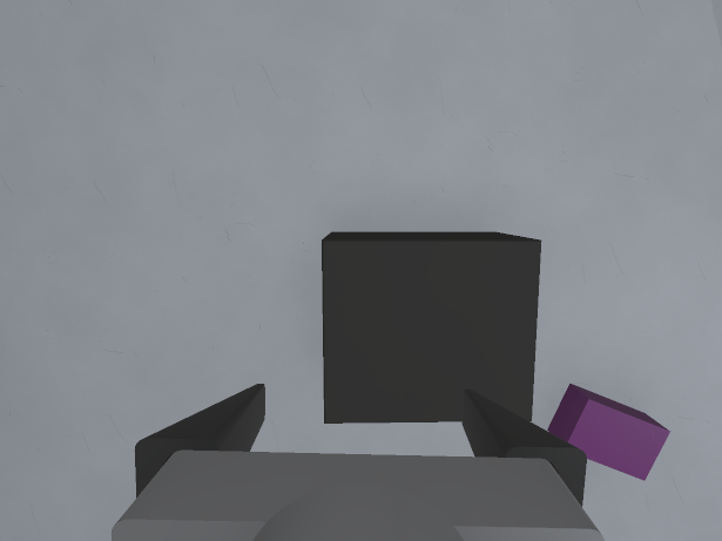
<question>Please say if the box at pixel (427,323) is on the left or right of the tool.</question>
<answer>right</answer>
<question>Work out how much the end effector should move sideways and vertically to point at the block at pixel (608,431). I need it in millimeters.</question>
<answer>right 142; down 52</answer>
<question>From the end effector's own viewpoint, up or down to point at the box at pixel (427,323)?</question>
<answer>up</answer>
